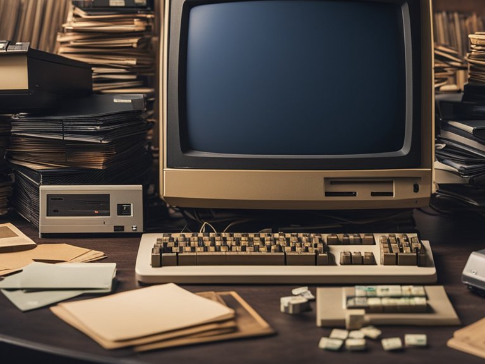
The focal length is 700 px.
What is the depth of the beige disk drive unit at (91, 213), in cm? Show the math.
Edge pixels: (38, 209), (143, 208)
Real size ≈ 20.2 cm
Apparent size = √((143 - 38)² + (209 - 208)²) = 105 px
Depth = focal length × real size / apparent size = 700 × 20.2 / 105 = 134.7 cm
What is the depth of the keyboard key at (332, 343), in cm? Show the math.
Edge pixels: (319, 342), (342, 346)
Real size ≈ 2.9 cm
Apparent size = √((342 - 319)² + (346 - 342)²) = 23 px
Depth = focal length × real size / apparent size = 700 × 2.9 / 23 = 88.3 cm
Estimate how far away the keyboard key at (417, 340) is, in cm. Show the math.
Edge pixels: (403, 341), (427, 341)
Real size ≈ 2.9 cm
Apparent size = 427 - 403 = 24 px
Depth = focal length × real size / apparent size = 700 × 2.9 / 24 = 84.6 cm
